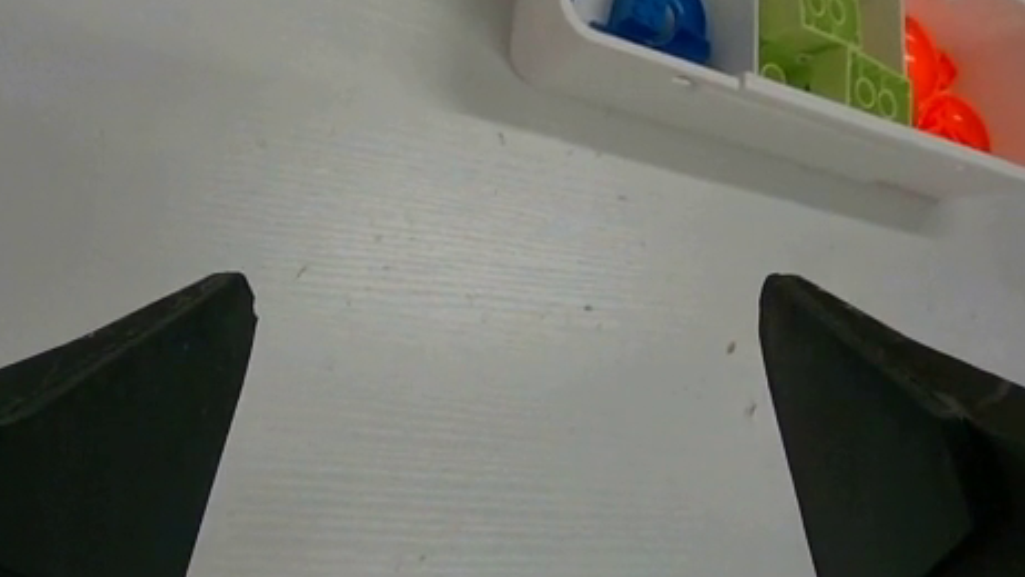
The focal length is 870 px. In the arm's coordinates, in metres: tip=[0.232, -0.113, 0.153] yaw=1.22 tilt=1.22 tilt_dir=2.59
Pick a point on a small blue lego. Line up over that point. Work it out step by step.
Small blue lego: pixel (657, 9)
Spot straight below the gripper: (315, 367)
Gap right in the image ≈ 0.125 m
Gap up in the image ≈ 0.146 m
Image right, in the arm's axes = (cos(yaw), sin(yaw)) = (cos(1.22), sin(1.22)) = (0.344, 0.939)
Image up, in the arm's axes = (-sin(yaw), cos(yaw)) = (-0.939, 0.344)
Move = gap right * image right + gap up * image up = 0.125 * (0.344, 0.939) + 0.146 * (-0.939, 0.344) = (-0.094, 0.168) m
Goal = tip + move = (0.232, -0.113) + (-0.094, 0.168) = (0.138, 0.055) m
Distance to move = sqrt((-0.094)^2 + 0.168^2) = 0.193 m
Already lined up (within 0.02 m)? 0.193 >= 0.02, so no
